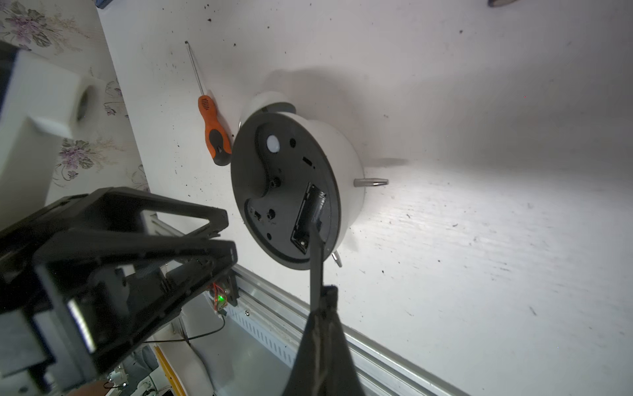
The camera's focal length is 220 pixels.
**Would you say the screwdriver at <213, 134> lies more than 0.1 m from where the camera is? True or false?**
True.

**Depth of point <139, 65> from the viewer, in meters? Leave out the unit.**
0.397

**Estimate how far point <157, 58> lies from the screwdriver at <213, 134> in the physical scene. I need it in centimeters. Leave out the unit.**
19.8

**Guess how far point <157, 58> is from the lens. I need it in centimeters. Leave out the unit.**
34.8

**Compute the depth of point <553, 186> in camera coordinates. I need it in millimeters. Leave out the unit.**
116

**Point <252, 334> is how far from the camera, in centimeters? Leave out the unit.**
40.1

